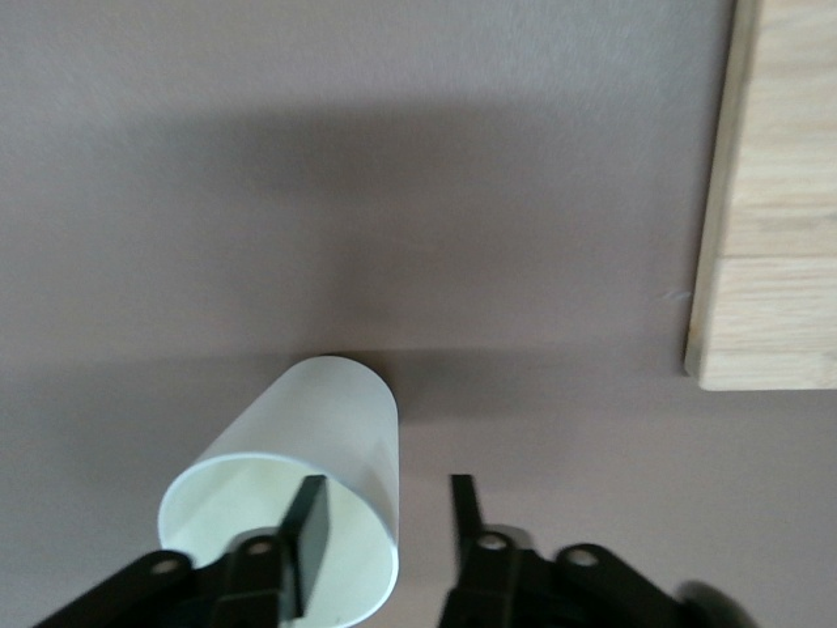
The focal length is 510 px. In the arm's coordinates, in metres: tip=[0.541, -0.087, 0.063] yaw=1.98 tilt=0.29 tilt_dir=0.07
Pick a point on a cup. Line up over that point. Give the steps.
Cup: pixel (327, 418)
Going straight down, the gripper lands at: (388, 500)
Offset right in the image ~ -0.021 m
Offset up in the image ~ 0.023 m
Image right, in the arm's axes = (cos(yaw), sin(yaw)) = (cos(1.98), sin(1.98)) = (-0.398, 0.917)
Image up, in the arm's axes = (-sin(yaw), cos(yaw)) = (-0.917, -0.398)
Move = offset right * image right + offset up * image up = -0.021 * (-0.398, 0.917) + 0.023 * (-0.917, -0.398) = (-0.013, -0.028) m
New position = tip + move = (0.541, -0.087) + (-0.013, -0.028) = (0.528, -0.115) m
Length of the move = sqrt((-0.013)**2 + (-0.028)**2) = 0.031 m
Lined up already (within 0.02 m)? 0.031 >= 0.02, so no
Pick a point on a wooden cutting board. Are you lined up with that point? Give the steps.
Wooden cutting board: pixel (763, 332)
Going straight down, the gripper lands at: (388, 500)
Offset right in the image ~ 0.132 m
Offset up in the image ~ 0.041 m
Image right, in the arm's axes = (cos(yaw), sin(yaw)) = (cos(1.98), sin(1.98)) = (-0.398, 0.917)
Image up, in the arm's axes = (-sin(yaw), cos(yaw)) = (-0.917, -0.398)
Move = offset right * image right + offset up * image up = 0.132 * (-0.398, 0.917) + 0.041 * (-0.917, -0.398) = (-0.090, 0.105) m
New position = tip + move = (0.541, -0.087) + (-0.090, 0.105) = (0.451, 0.018) m
Length of the move = sqrt((-0.090)**2 + 0.105**2) = 0.138 m
Lined up (within 0.02 m)? 0.138 >= 0.02, so no
